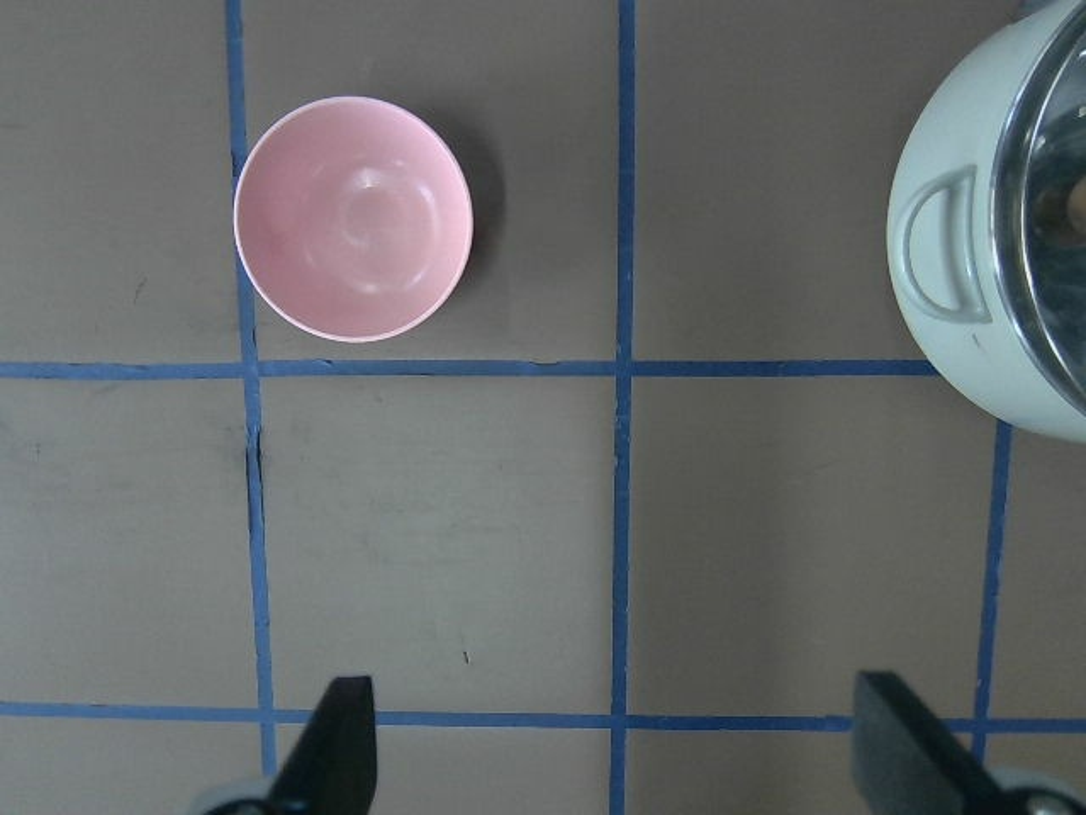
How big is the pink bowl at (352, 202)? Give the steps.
True span ≈ 13.3 cm
Opposite edges: (352, 97), (352, 340)
Span in pixels = 340 - 97 = 243 px
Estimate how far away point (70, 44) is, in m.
0.485
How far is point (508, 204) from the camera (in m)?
0.486
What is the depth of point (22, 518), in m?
0.526
